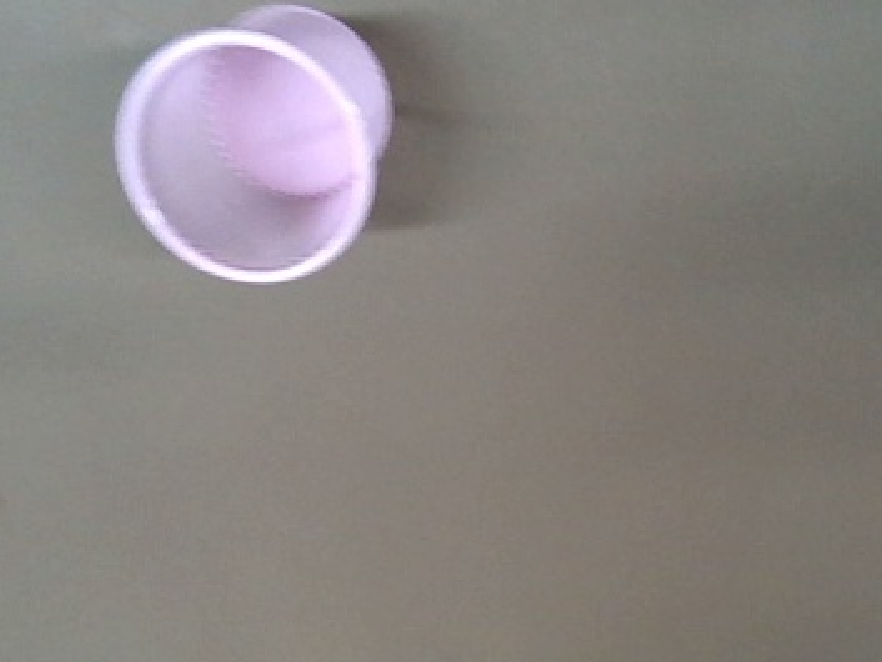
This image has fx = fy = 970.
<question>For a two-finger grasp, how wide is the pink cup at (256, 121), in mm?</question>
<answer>92</answer>
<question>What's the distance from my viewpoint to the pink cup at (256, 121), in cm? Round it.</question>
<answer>42</answer>
